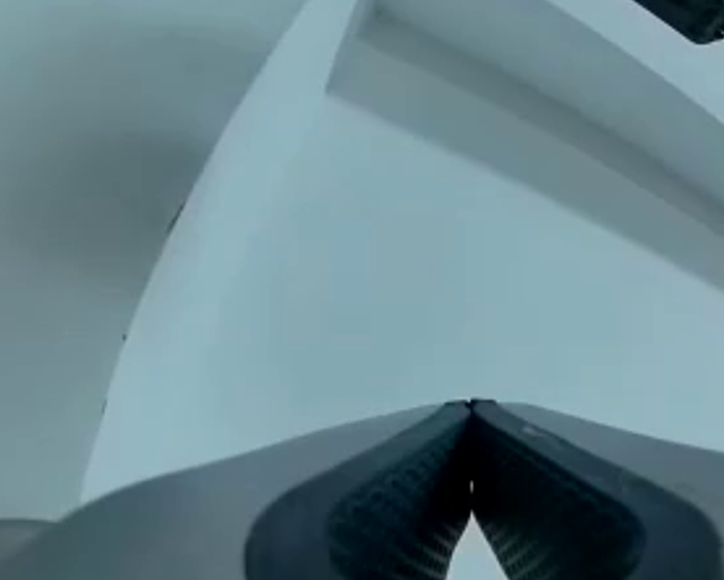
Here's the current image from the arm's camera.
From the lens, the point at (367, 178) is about 45.5 cm away.
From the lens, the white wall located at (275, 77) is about 28.9 cm away.
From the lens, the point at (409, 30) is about 45.1 cm away.
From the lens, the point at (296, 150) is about 44.7 cm away.
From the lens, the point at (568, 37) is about 34.2 cm away.
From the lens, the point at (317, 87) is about 40.7 cm away.
